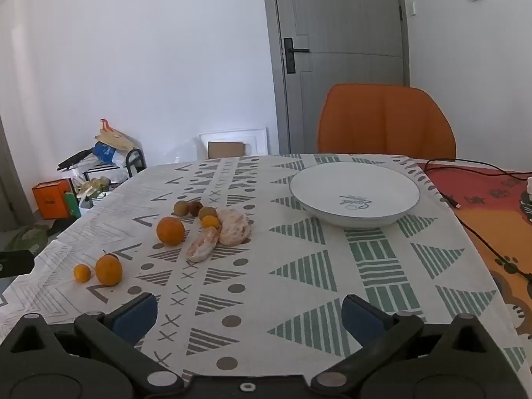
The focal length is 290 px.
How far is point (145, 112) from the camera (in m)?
1.90
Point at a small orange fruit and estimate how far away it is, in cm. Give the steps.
Pixel: (169, 230)
Endpoints: (170, 216), (170, 245)
Size in the image = 245 − 216 = 29 px
Physical size ≈ 4.2 cm
Depth = focal length × physical size ÷ size in the image = 290 × 4.2 ÷ 29 = 42.0 cm
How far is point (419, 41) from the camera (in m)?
1.22
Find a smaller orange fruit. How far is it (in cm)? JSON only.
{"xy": [81, 270], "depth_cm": 34.8}
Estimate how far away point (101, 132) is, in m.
1.90
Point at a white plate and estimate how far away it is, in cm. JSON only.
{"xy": [350, 195], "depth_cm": 47.4}
